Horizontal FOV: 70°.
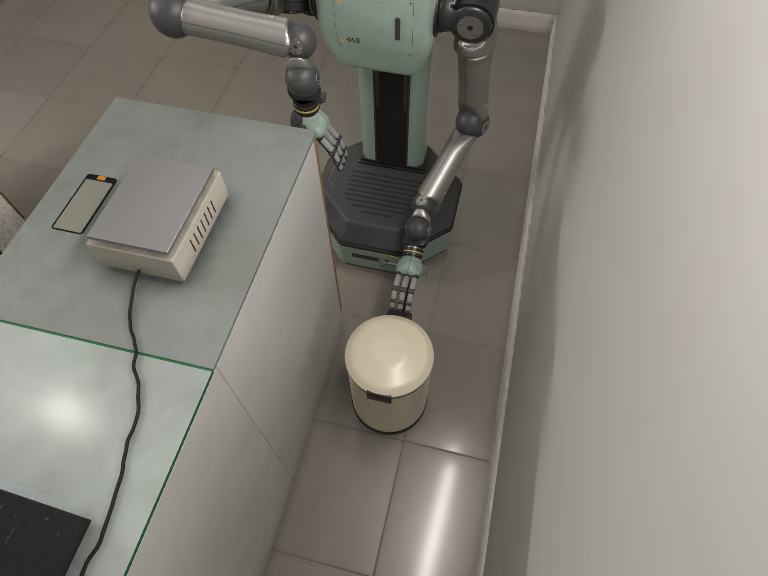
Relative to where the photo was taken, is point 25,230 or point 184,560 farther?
point 25,230

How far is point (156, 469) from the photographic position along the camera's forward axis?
85.9cm

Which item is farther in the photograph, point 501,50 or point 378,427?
point 501,50

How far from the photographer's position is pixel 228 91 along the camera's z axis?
2657 millimetres

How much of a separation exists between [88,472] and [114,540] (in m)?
0.117

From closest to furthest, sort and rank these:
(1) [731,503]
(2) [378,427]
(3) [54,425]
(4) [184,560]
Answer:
1. (1) [731,503]
2. (3) [54,425]
3. (4) [184,560]
4. (2) [378,427]

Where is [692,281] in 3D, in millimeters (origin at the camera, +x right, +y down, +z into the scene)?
(300, -6, 536)

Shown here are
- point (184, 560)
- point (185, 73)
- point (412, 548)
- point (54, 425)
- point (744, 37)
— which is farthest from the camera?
point (185, 73)

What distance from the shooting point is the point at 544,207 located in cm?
178.3

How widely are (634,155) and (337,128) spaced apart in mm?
1861

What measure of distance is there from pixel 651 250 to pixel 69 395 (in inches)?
36.05

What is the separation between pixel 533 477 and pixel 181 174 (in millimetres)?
903

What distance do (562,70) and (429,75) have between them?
66.9cm

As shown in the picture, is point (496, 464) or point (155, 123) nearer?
point (155, 123)

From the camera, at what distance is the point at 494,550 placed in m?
1.386

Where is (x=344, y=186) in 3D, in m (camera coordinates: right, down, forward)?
(-0.143, -0.368, 2.003)

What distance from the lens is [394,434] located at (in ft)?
5.855

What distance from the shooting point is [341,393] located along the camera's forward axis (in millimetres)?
1864

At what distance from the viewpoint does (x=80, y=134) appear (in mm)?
2514

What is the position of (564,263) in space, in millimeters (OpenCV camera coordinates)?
(402, -55, 1231)

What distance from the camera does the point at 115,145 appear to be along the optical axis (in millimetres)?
1223

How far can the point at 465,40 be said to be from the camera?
1353 mm

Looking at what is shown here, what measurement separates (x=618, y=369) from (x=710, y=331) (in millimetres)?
237
